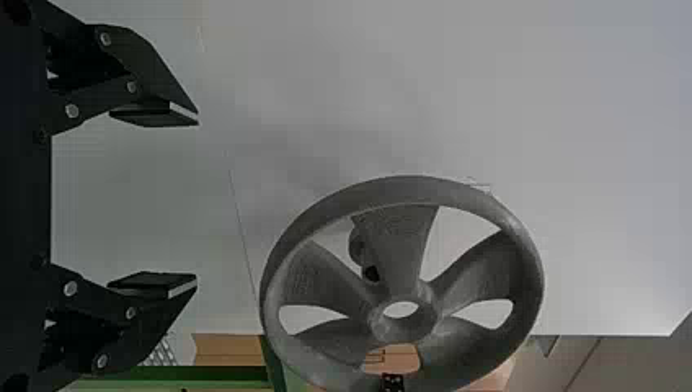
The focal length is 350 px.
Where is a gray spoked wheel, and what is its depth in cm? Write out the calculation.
Pixel: (493, 275)
Opposite edges: (261, 284), (542, 284)
Size in the image = 542 - 261 = 281 px
Actual size ≈ 27.4 cm
Depth = focal length × actual size / size in the image = 350 × 27.4 / 281 = 34.1 cm
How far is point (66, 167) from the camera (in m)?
0.48
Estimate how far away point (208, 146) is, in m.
0.46
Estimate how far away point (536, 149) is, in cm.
46.1
